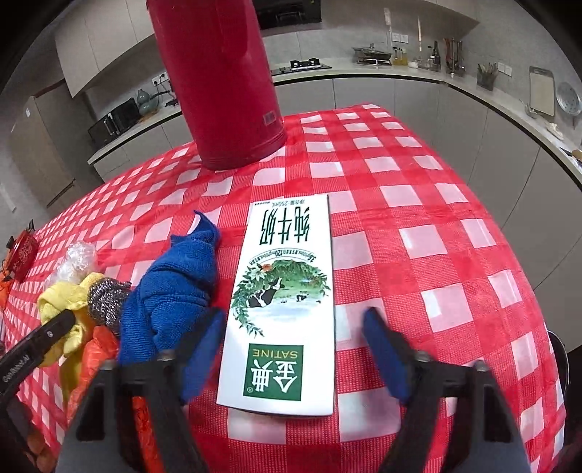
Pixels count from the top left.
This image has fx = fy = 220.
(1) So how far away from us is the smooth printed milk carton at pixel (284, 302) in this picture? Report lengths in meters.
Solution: It's roughly 0.106 m from the lens.
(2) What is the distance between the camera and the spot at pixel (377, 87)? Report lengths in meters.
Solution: Maybe 1.124 m.
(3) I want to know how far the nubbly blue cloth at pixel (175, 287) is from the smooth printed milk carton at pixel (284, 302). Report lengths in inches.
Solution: About 2.7 in, straight-line.
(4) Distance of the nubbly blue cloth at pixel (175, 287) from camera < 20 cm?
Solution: Yes
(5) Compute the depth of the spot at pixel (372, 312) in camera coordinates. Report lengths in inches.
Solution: I'd estimate 4.2 in.
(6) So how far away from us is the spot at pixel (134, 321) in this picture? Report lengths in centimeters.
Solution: It's roughly 11.0 cm from the lens.
